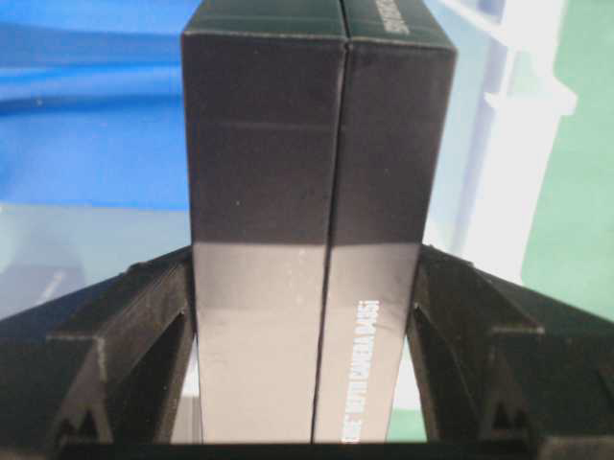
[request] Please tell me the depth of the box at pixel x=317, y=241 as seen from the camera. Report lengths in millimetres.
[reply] 134 millimetres.
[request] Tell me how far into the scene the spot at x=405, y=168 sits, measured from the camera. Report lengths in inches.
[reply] The depth is 4.9 inches.
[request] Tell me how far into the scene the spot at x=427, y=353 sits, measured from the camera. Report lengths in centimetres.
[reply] Its depth is about 13.0 centimetres.
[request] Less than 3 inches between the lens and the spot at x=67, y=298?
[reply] nope
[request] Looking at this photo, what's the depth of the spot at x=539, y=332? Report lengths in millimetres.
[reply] Roughly 93 millimetres.
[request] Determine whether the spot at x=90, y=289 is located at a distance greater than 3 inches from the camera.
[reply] yep
